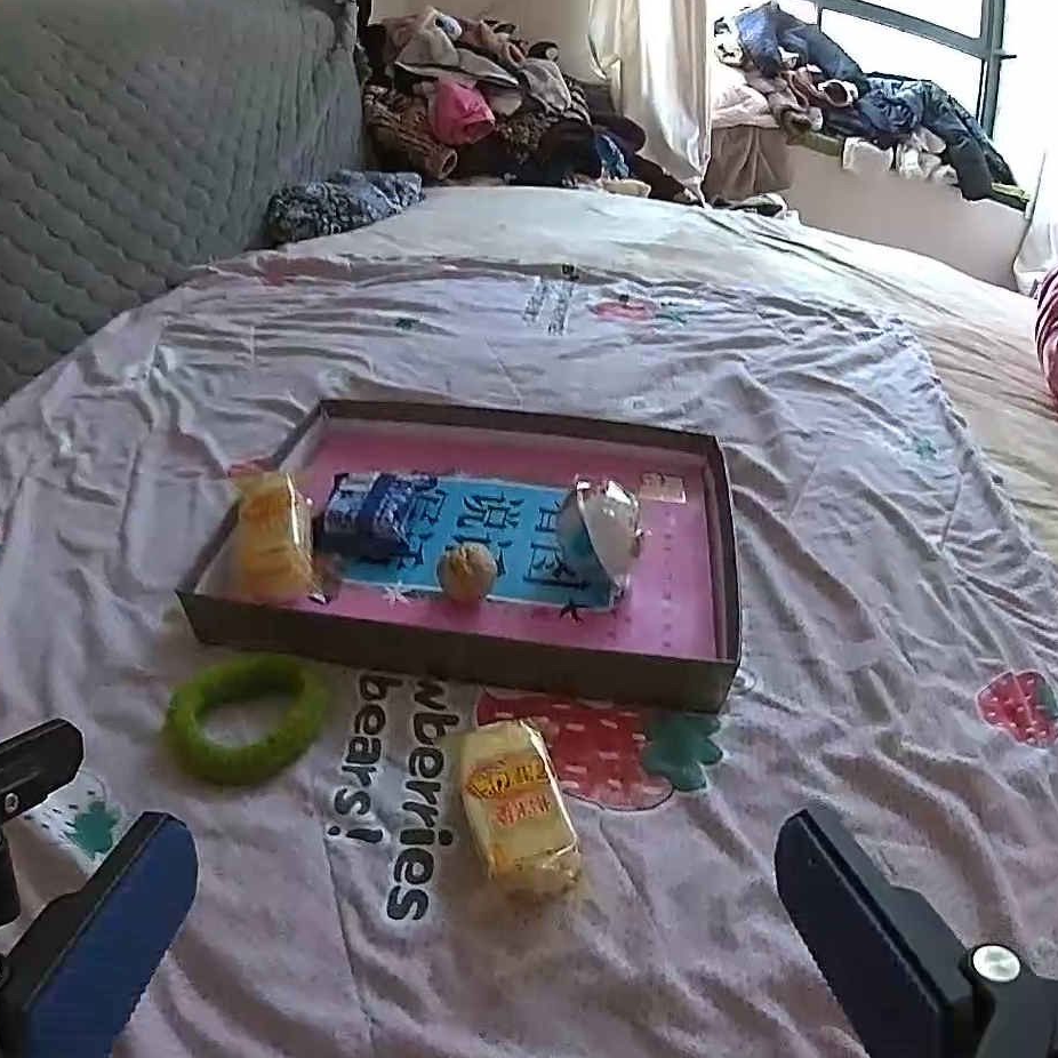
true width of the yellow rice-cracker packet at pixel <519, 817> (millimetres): 38
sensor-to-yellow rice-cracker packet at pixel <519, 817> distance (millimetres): 267
